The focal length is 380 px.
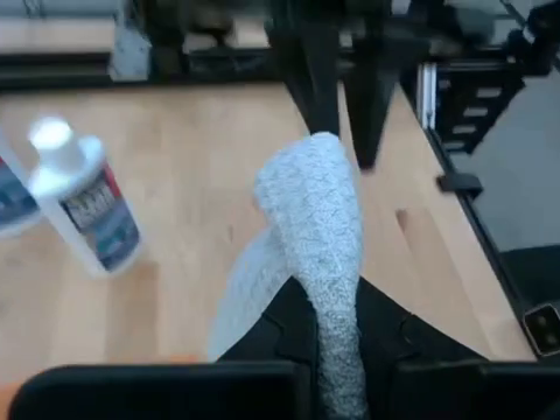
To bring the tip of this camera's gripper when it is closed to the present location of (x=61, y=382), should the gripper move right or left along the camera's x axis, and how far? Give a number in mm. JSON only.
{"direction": "left", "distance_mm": 32}

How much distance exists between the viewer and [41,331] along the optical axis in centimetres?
35.2

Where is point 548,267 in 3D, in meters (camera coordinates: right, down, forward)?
(0.487, 0.105, 0.670)

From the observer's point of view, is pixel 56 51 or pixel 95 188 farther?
pixel 56 51

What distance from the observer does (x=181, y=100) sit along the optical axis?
0.54 m

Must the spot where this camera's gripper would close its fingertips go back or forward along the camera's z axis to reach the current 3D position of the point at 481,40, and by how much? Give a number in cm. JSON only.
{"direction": "forward", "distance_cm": 11.5}

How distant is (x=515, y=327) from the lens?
39.1 cm

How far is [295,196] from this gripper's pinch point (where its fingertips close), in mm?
25

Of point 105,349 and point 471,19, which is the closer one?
point 471,19

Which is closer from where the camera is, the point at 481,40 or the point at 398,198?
the point at 481,40

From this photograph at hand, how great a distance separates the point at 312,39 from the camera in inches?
7.49

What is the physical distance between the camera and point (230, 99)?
54.8cm

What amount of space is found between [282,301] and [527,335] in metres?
0.41

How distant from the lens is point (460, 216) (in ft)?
1.53

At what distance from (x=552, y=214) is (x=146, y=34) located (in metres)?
1.68

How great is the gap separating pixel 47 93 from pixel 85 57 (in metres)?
0.08

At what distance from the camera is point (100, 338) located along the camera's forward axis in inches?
13.88

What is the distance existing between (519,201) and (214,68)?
1.50 meters

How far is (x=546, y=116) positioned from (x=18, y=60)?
7.242ft

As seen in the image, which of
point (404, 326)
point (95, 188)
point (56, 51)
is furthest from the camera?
point (56, 51)

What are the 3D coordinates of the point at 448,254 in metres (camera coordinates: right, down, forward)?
(0.195, 0.052, 0.433)

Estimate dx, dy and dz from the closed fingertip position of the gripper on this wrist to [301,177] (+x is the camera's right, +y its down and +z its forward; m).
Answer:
(-0.005, -0.030, 0.004)

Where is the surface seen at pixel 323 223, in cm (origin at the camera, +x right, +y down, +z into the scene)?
(1.2, 0.4, 10.2)

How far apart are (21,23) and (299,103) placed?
609 millimetres

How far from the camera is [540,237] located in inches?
57.61

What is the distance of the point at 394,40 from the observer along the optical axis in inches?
7.81

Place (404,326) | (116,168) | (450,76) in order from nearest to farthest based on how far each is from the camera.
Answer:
1. (404,326)
2. (116,168)
3. (450,76)
